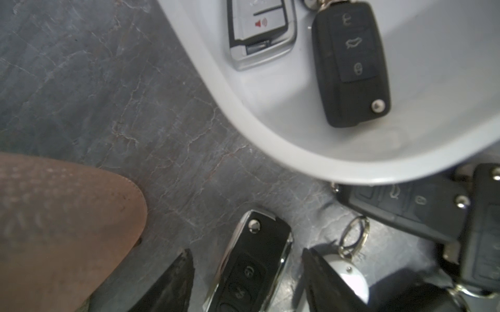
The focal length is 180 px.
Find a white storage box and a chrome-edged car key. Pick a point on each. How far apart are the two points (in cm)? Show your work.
White storage box: at (440, 36), depth ≈ 10.7 cm
Chrome-edged car key: at (249, 275), depth ≈ 9.3 cm
Difference across the image ≈ 17.4 cm
Depth difference = 10.7 − 9.3 = 1.4 cm
Straight-line distance = √(difference across the image² + depth difference²) = √(17.4² + 1.4²) = 17.5 cm
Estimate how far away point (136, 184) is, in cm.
11.9
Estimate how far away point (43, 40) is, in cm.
12.6
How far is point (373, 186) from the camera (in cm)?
9.5
